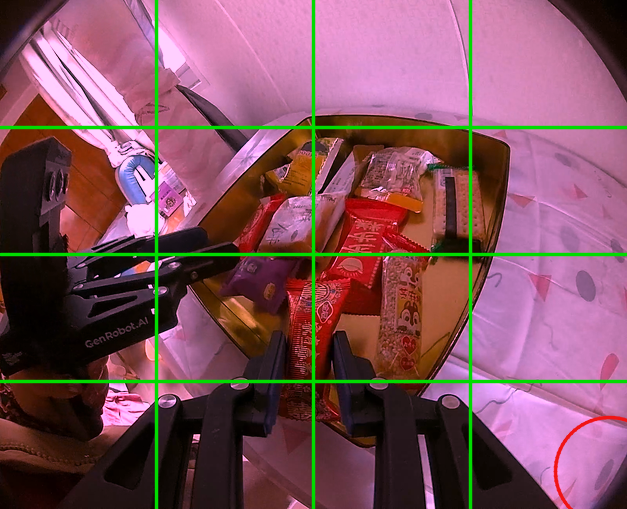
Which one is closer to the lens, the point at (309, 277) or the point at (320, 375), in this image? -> The point at (320, 375)
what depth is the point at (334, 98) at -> 0.415 meters
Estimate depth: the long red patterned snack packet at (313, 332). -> 0.108 meters
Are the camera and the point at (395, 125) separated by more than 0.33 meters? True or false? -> False
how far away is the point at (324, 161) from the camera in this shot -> 0.265 meters
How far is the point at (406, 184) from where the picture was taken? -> 0.209 meters
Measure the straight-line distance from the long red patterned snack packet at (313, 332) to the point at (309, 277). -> 0.112 meters
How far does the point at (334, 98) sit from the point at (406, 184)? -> 0.347 meters
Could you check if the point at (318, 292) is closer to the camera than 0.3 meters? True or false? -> True
